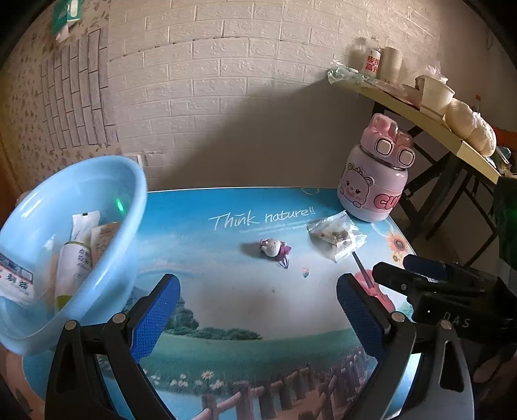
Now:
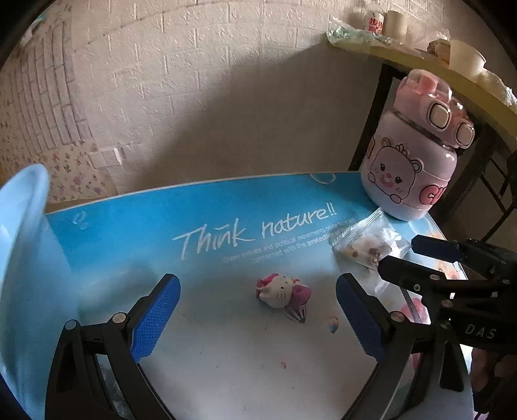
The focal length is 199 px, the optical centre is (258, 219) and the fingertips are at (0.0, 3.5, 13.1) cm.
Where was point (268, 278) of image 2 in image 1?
[267, 240]
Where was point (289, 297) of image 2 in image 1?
[278, 250]
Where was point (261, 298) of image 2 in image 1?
[262, 249]
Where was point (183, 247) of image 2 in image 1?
[215, 224]
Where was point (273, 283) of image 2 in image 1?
[270, 242]
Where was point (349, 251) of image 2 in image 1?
[319, 234]
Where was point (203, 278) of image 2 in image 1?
[228, 240]
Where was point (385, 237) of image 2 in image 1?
[345, 226]
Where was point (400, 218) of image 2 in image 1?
[363, 219]
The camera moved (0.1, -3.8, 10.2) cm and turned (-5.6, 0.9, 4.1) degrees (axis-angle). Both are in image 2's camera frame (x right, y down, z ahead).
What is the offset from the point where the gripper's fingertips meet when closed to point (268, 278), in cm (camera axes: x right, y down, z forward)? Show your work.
Same point in image 1: (267, 240)
Lens distortion: small
Without the rotation = (267, 240) rotated by (5.6, -0.9, -4.1) degrees = (265, 220)
Parallax in y = 220 - 278 = -58 px
Pixels from centre = 220 - 219 = 1 px
Depth = (focal length * move down - pixels from centre * move ahead) / parallax = (199 * (-3.8) - 1 * 10.2) / (-58) = (-756.2 - 10.2) / (-58) = -766.4 / (-58) = 13.2 cm
Right of the camera ≈ 0.7 cm
Down from the camera ≈ 4.1 cm
Offset = (right, down, depth) - fingertips = (0.7, 4.1, 13.2) - (0.0, 3.5, 13.1) = (0.7, 0.6, 0.1) cm
Would the fingertips close on that exact spot? yes
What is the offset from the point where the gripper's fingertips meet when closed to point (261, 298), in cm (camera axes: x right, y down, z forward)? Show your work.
Same point in image 1: (262, 249)
Lens distortion: small
Without the rotation = (262, 249) rotated by (5.6, -0.9, -4.1) degrees = (260, 229)
Parallax in y = 229 - 298 = -69 px
Pixels from centre = 229 - 219 = 10 px
Depth = (focal length * move down - pixels from centre * move ahead) / parallax = (199 * (-3.8) - 10 * 10.2) / (-69) = (-756.2 - 102) / (-69) = -858.2 / (-69) = 12.4 cm
Right of the camera ≈ 0.2 cm
Down from the camera ≈ 5.3 cm
Offset = (right, down, depth) - fingertips = (0.2, 5.3, 12.4) - (0.0, 3.5, 13.1) = (0.2, 1.8, -0.7) cm
Would the fingertips close on that exact spot? maybe
